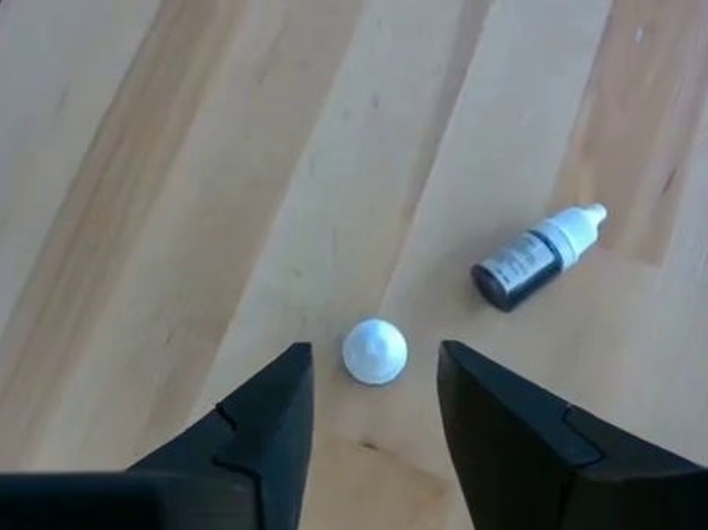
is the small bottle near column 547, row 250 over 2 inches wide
No.

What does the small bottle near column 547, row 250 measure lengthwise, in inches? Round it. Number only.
2

